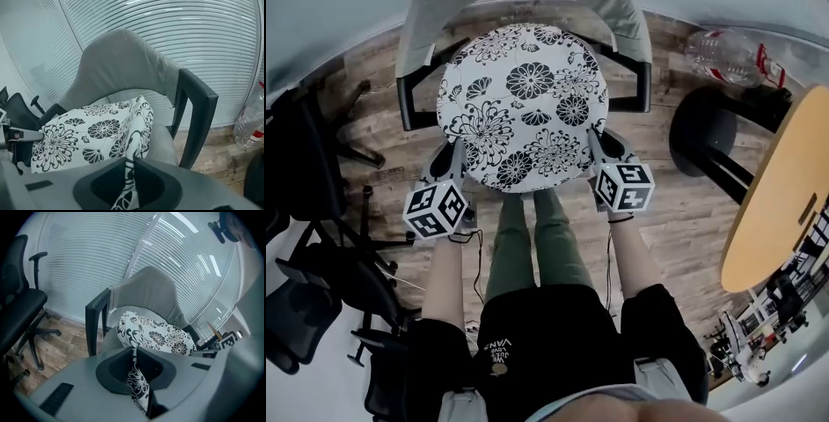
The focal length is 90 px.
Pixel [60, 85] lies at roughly 64.7 cm from the camera.
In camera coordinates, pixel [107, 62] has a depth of 33.8 cm.
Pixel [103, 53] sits 32.5 cm from the camera.
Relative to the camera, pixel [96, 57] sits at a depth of 33.5 cm.
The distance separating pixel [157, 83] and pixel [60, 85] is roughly 82.9 cm.
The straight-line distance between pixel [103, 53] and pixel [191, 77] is 33.9 cm.
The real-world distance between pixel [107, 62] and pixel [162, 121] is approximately 52.2 cm.
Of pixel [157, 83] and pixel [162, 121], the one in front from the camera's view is pixel [157, 83].
